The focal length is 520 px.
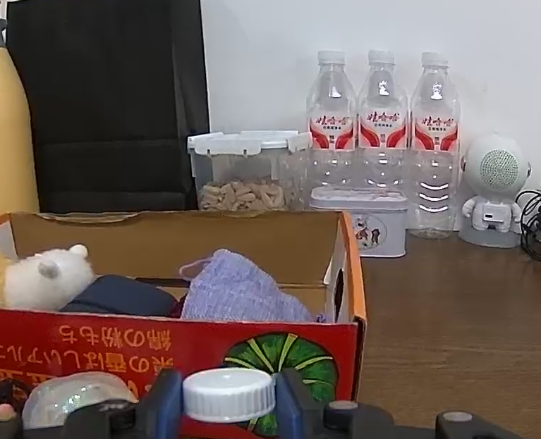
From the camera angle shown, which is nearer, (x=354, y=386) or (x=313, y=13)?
(x=354, y=386)

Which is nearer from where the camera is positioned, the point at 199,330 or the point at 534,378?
the point at 199,330

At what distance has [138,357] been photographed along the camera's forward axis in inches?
9.56

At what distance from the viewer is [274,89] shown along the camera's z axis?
0.68 m

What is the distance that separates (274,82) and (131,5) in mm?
210

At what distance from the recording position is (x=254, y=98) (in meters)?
0.68

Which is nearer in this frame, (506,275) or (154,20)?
(506,275)

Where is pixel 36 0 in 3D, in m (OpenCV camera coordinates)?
(-0.299, -0.294, 0.597)

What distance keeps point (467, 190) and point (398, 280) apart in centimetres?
21.1

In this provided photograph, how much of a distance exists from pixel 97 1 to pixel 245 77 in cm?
21.7

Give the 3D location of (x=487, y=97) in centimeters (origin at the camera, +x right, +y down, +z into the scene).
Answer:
(28.2, -16.0, 62.9)

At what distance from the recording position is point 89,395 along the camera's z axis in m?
0.19

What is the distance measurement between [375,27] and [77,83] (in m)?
0.38

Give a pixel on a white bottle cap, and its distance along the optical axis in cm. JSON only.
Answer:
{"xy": [230, 394], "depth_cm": 12.4}

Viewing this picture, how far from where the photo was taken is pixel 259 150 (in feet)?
1.77

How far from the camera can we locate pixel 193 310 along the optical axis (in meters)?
0.32

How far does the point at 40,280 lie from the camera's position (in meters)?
0.35

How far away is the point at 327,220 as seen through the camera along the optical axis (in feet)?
1.48
